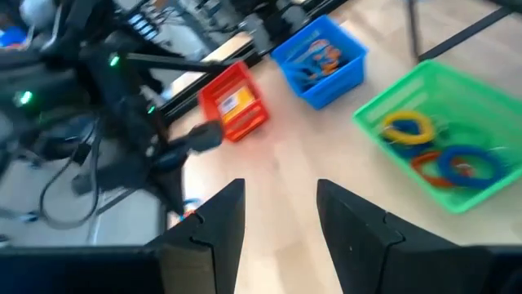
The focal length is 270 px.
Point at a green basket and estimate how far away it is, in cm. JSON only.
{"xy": [437, 91], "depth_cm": 32.0}
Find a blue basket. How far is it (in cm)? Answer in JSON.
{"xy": [323, 28], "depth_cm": 47.8}
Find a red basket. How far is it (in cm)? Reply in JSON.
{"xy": [229, 98], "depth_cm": 56.4}
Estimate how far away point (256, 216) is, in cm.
39.0
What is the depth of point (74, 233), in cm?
231.7
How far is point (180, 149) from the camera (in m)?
0.292
